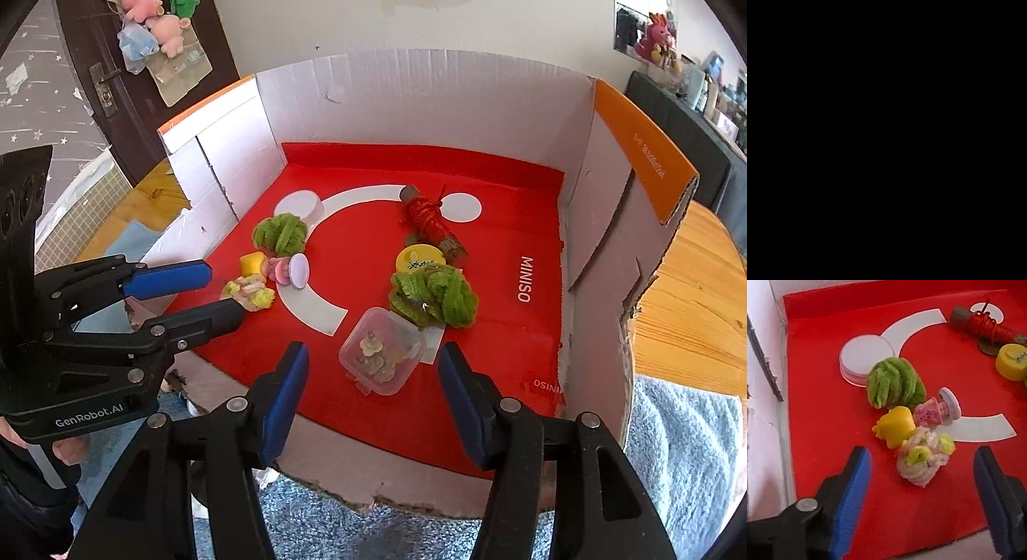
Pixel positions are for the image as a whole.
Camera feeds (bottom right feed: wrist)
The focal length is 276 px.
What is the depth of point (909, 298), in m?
0.246
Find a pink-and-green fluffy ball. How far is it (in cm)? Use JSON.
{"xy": [925, 459], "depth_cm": 13.1}
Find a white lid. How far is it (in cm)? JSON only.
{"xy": [864, 359], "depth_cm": 18.4}
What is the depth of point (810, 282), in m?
0.203
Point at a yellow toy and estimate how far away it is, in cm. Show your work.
Location: (895, 426)
Edges: (881, 440), (911, 413)
Apparent size = √((911 − 881)² + (440 − 413)²) = 40 px
True size ≈ 2.3 cm
Distance from the camera = focal length × true size / apparent size = 276 × 2.3 / 40 = 15.9 cm
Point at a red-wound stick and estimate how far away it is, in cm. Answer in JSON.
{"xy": [989, 330], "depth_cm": 21.5}
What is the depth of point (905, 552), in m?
0.114
